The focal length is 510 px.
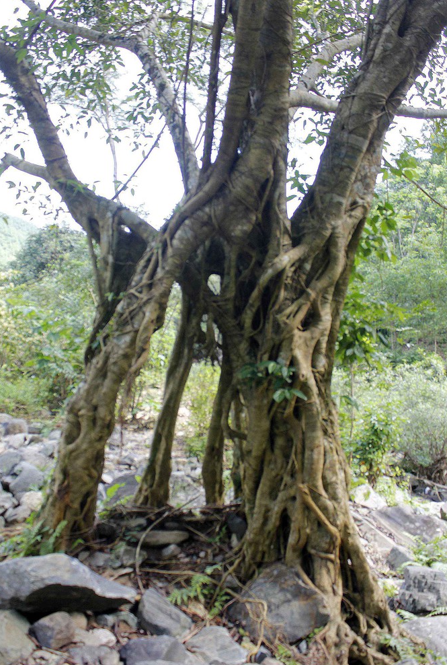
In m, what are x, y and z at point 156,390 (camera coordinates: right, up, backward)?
(-1.30, -1.13, -9.89)

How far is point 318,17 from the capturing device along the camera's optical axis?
18.0ft

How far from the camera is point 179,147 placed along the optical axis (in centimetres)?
449

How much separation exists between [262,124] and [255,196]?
48 cm

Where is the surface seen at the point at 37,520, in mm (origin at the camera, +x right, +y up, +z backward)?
(-1307, -1324, -3578)

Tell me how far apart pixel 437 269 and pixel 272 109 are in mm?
15507

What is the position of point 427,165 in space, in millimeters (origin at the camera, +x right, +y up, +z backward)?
(6075, 4982, -15331)

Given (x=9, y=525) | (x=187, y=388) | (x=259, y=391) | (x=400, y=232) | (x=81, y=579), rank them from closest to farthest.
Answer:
(x=81, y=579) → (x=259, y=391) → (x=9, y=525) → (x=187, y=388) → (x=400, y=232)

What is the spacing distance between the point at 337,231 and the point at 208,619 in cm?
275

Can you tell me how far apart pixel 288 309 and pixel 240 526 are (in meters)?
1.85

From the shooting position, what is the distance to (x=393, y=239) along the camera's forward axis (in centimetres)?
2222

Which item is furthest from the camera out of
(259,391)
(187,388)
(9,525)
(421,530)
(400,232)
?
(400,232)

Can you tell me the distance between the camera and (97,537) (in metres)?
3.90

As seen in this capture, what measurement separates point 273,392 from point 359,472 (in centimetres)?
444

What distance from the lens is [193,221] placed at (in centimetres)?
369

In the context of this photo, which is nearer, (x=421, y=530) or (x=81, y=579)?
(x=81, y=579)

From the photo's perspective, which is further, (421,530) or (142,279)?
(421,530)

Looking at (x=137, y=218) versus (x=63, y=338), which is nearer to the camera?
(x=137, y=218)

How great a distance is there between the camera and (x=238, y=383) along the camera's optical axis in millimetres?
3885

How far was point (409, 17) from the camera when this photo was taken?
11.9ft

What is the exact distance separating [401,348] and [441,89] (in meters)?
15.0

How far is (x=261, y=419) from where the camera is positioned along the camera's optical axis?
3.55 m

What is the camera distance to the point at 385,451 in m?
7.68
